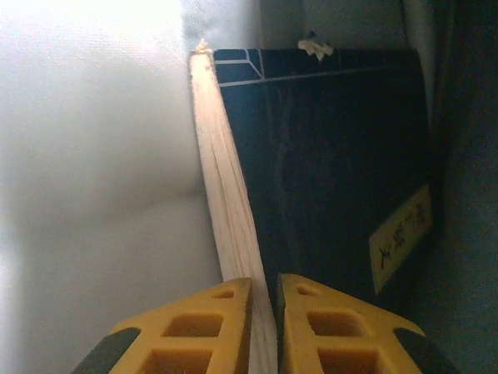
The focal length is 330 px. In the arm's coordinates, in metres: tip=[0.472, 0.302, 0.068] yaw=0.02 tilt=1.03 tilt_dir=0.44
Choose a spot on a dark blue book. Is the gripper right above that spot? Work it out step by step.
Dark blue book: at (333, 158)
Spot straight below the gripper: (262, 288)
Offset right in the picture ≈ 0.055 m
Offset up in the picture ≈ 0.034 m
Picture right, in the arm's axes = (cos(yaw), sin(yaw)) = (cos(0.02), sin(0.02)) = (1.000, 0.020)
Picture up, in the arm's axes = (-sin(yaw), cos(yaw)) = (-0.020, 1.000)
Move = offset right · picture right + offset up · picture up = 0.055 · (1.000, 0.020) + 0.034 · (-0.020, 1.000) = (0.054, 0.035) m
Goal = tip + move = (0.472, 0.302) + (0.054, 0.035) = (0.526, 0.337) m
Distance to move = √(0.054² + 0.035²) = 0.064 m
Lined up (within 0.02 m)? 0.064 ≥ 0.02, so no
